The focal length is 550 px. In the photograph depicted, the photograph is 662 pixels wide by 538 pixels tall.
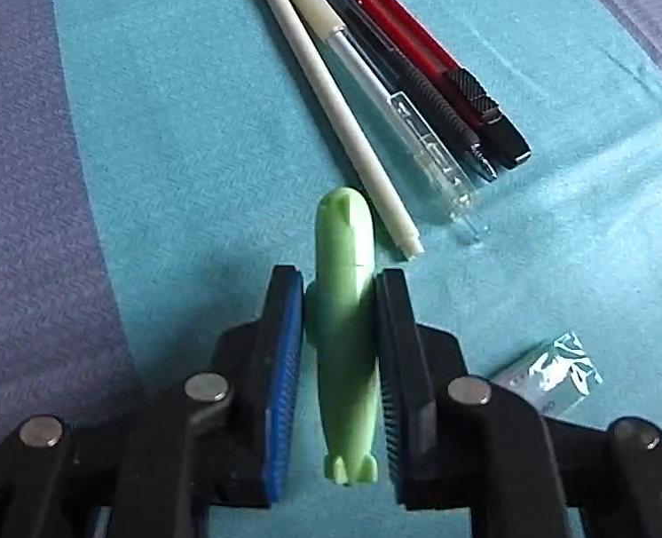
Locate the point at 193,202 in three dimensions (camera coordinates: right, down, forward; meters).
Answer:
(-0.039, -0.018, 0.152)

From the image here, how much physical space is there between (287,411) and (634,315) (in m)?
0.129

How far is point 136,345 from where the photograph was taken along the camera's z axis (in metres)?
0.133

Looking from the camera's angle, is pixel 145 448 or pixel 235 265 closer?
pixel 145 448

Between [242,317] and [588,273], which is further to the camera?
[588,273]

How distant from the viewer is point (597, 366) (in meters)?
0.153

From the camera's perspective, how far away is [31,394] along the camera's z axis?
0.399 feet

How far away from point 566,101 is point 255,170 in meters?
0.127

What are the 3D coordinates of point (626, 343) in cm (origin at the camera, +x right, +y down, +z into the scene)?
(9.4, 2.8, 15.7)

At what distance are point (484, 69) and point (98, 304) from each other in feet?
0.523

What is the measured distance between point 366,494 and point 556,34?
20.2 cm

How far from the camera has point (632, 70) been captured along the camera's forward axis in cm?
21.2

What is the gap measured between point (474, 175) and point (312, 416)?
0.093m

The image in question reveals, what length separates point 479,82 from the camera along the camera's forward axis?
0.191 meters

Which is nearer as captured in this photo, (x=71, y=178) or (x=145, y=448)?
(x=145, y=448)

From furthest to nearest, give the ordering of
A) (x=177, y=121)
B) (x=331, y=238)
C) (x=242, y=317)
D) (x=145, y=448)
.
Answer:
1. (x=177, y=121)
2. (x=242, y=317)
3. (x=331, y=238)
4. (x=145, y=448)

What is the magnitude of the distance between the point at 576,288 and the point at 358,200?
0.084m

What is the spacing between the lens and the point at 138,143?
156mm

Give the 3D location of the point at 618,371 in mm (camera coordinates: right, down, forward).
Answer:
(89, 36, 153)

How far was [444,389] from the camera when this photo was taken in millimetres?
85

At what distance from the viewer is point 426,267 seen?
156 millimetres

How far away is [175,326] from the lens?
13.7 cm

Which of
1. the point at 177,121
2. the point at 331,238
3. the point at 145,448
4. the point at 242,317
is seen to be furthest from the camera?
the point at 177,121
